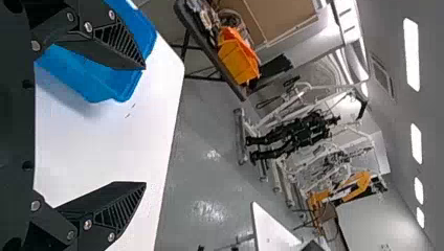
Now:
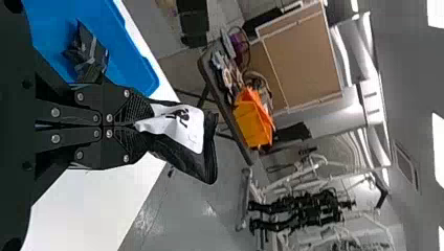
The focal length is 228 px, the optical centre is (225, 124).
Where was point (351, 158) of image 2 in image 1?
[332, 80]
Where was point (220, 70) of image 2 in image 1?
[197, 13]
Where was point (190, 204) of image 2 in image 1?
[194, 149]
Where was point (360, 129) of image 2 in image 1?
[338, 49]
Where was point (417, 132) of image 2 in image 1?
[391, 41]
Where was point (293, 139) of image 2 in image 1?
[276, 73]
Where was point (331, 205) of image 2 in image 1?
[319, 124]
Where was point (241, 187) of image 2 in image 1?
[236, 126]
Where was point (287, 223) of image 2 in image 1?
[283, 149]
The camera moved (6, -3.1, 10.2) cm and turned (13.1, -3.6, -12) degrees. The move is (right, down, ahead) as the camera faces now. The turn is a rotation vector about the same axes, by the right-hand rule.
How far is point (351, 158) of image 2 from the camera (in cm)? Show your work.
Same point in image 1: (332, 80)
Lens distortion: small
Without the rotation = (332, 80) rotated by (-13.1, 3.6, 12) degrees = (351, 157)
Disparity in y = 157 - 158 = -1 px, too small to triangulate
Depth by eye ~ 497.3 cm
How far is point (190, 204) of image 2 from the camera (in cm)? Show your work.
Same point in image 1: (194, 149)
Lens distortion: small
Without the rotation = (194, 149) rotated by (-13.1, 3.6, 12) degrees = (197, 197)
Disparity in x = 197 - 190 = 7 px, too small to triangulate
Depth by eye ~ 204.1 cm
